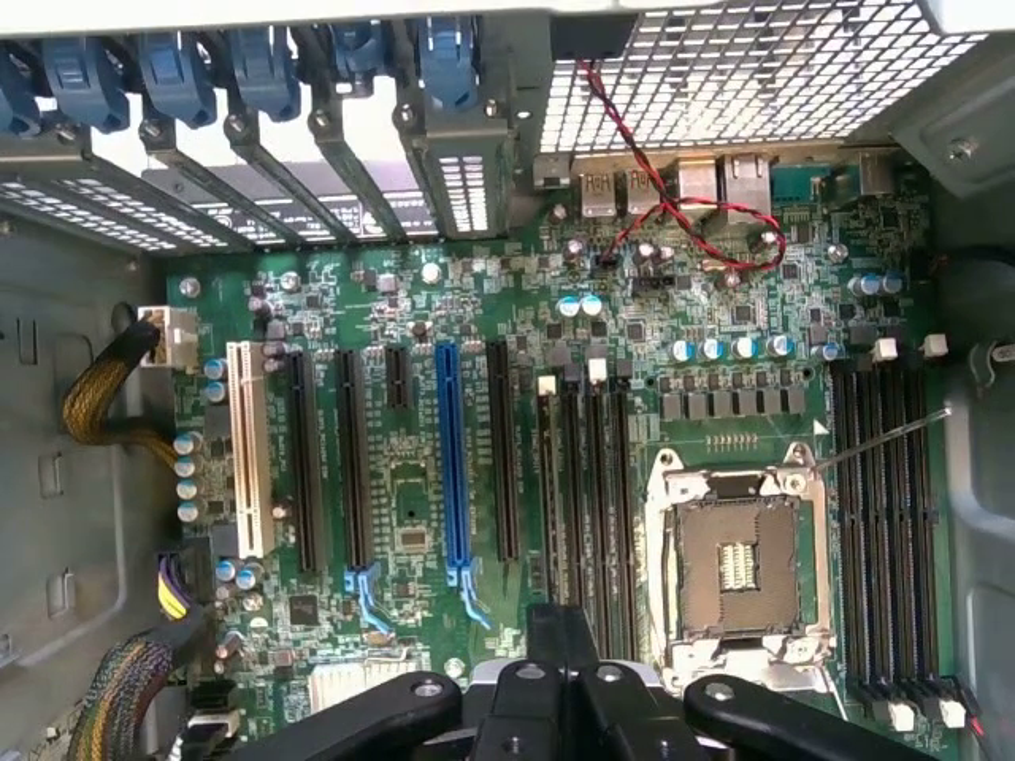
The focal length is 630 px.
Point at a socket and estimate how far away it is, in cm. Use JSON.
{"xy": [736, 562], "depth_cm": 26.0}
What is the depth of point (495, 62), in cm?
14.9
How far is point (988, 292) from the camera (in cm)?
23.4
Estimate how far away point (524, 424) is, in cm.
25.9
